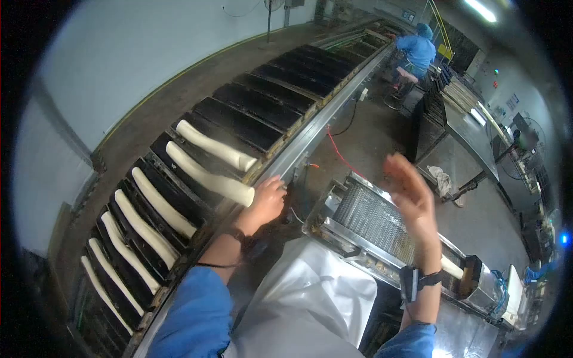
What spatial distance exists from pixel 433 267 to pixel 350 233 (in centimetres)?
31.2

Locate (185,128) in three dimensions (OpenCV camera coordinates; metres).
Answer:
(-0.379, -0.205, 0.544)

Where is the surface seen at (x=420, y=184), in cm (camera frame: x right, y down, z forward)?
(20.9, -0.3, 25.0)

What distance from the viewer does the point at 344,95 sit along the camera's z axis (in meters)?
0.781

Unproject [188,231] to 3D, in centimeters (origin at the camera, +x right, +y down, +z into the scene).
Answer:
(-27.0, 11.6, 40.7)

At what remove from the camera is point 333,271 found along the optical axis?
2.200 ft

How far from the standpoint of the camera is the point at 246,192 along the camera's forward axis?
42.4 centimetres

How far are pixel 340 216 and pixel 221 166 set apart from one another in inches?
15.30

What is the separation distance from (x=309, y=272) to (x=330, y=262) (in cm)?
15.4

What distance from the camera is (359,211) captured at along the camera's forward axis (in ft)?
1.885

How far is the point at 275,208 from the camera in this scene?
1.587ft

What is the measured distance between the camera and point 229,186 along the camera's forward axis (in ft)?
1.377

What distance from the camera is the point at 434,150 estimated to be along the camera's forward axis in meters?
1.360

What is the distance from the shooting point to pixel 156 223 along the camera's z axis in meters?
0.389

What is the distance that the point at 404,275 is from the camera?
0.260 metres
